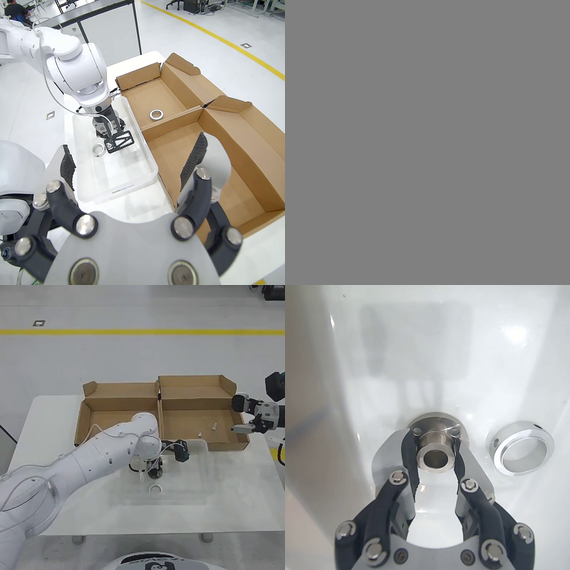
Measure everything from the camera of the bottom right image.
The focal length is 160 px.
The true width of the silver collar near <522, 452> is 4.8cm.
